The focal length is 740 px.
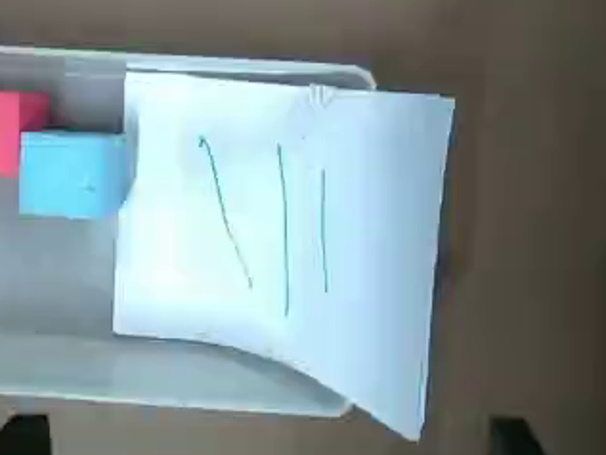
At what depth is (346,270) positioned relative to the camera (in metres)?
0.46

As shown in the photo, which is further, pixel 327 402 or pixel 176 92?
pixel 176 92

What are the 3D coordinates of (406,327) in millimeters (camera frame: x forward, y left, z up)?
(401, -55, -54)

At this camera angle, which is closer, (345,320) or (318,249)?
(345,320)

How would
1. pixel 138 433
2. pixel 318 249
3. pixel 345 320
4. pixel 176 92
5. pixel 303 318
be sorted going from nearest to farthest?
pixel 345 320
pixel 318 249
pixel 303 318
pixel 176 92
pixel 138 433

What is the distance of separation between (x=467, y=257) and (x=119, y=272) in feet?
0.93

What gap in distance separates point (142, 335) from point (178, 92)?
20.2cm

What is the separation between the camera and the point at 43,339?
615mm

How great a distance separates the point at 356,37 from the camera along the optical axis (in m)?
0.58

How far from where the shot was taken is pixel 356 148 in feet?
1.46

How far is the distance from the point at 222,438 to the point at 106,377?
13.4 cm

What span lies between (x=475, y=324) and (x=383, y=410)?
21.1cm

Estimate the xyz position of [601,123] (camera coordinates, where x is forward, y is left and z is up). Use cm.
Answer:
(58.3, -23.8, 8.3)

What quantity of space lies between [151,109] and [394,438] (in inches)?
13.32

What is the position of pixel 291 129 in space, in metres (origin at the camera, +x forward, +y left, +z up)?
(0.570, 0.009, 0.076)

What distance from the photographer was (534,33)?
572 millimetres

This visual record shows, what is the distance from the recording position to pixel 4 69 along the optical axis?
0.59m

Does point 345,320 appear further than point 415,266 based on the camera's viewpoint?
Yes

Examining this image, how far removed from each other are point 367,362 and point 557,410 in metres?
0.27

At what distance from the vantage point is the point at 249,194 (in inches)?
23.52

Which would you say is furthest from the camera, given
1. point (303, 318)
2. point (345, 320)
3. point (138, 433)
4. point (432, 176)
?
point (138, 433)

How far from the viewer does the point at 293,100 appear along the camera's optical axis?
57.4 cm

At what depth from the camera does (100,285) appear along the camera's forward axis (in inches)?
24.23
